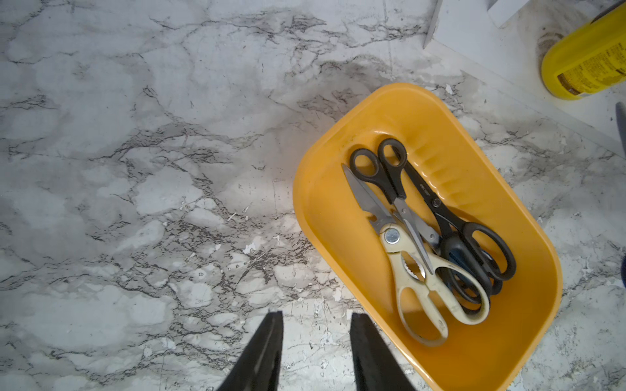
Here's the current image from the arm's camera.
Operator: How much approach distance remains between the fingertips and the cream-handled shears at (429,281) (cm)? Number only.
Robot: 9.5
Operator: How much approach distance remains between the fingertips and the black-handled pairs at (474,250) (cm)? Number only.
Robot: 10.7
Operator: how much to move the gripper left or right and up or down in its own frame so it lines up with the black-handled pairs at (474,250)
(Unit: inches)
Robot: right by 6.1, down by 2.0
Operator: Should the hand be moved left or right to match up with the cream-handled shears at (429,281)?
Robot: right
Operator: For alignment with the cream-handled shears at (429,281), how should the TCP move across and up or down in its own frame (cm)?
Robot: right by 11.1, down by 7.5
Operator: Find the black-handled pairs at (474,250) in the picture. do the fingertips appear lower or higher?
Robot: lower
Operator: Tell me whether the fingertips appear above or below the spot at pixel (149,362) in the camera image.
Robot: above
